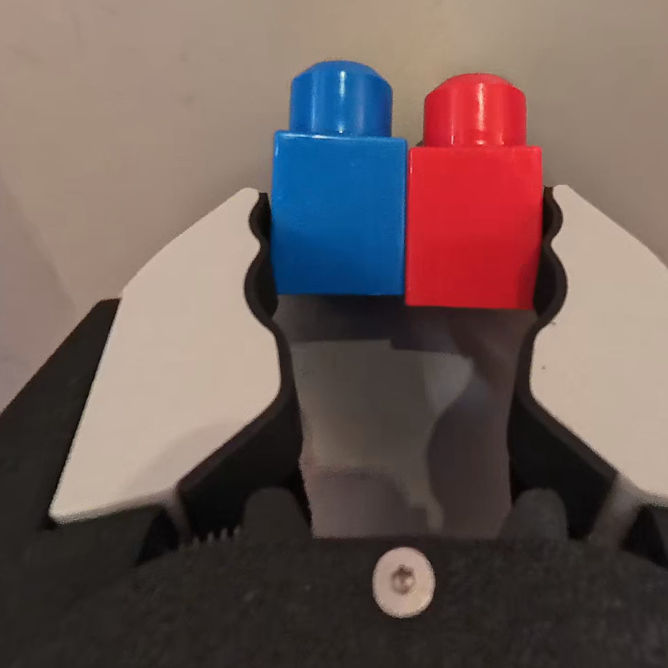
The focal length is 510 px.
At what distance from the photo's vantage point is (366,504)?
16.0 centimetres

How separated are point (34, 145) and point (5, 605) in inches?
5.27

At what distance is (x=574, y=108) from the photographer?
0.456ft

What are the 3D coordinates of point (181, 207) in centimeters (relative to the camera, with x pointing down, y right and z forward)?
(-3.9, -4.4, 15.3)

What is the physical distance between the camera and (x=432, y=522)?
159mm

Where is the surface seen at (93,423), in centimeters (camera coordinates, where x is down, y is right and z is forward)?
(1.0, -3.1, 7.7)

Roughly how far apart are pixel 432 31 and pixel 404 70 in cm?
1.5

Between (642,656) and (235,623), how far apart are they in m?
0.036

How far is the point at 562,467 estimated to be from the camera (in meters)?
0.069

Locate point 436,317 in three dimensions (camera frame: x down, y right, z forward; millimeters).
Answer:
(-6, 31, 151)

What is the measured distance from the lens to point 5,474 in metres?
0.074

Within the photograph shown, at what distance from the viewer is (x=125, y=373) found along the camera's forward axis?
8.3 cm

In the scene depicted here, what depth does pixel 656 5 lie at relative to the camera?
0.132 m

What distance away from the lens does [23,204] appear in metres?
0.157

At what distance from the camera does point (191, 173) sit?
0.498 ft
